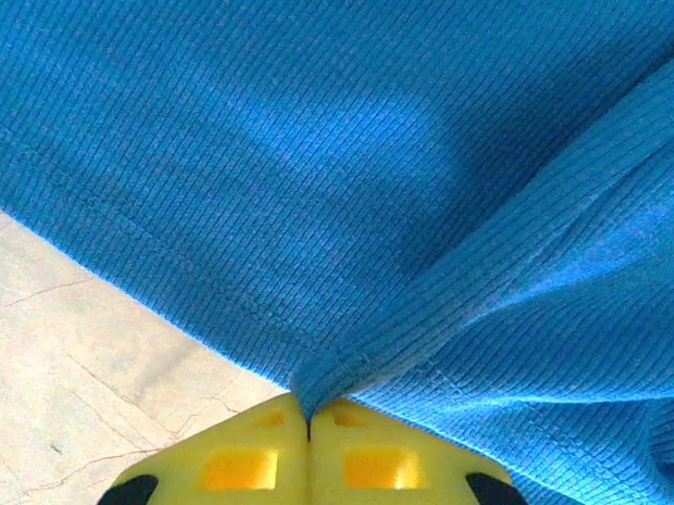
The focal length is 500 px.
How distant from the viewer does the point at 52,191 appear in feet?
0.330

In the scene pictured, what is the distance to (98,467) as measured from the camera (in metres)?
0.131

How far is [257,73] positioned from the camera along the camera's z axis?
96 millimetres

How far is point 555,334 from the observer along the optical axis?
0.342 ft

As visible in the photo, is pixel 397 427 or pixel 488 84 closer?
pixel 397 427

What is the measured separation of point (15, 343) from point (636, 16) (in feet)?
0.512

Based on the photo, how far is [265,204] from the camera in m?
0.105

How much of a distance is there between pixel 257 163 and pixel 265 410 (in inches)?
1.94

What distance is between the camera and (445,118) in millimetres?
100

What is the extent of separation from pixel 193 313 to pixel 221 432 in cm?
4.2

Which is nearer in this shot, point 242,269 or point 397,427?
point 397,427

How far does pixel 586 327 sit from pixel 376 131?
5.9 centimetres

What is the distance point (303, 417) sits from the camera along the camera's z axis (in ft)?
0.262

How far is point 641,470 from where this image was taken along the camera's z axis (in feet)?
0.373

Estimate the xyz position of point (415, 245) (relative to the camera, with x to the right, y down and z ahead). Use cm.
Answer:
(1.7, -0.2, 10.9)

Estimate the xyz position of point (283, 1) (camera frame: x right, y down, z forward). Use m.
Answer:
(-0.010, -0.049, 0.093)

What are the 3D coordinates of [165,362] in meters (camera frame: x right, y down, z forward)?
(-0.043, 0.027, 0.121)

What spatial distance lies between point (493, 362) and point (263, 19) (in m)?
0.083

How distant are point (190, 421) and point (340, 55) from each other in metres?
0.096

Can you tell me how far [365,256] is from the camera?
109 mm
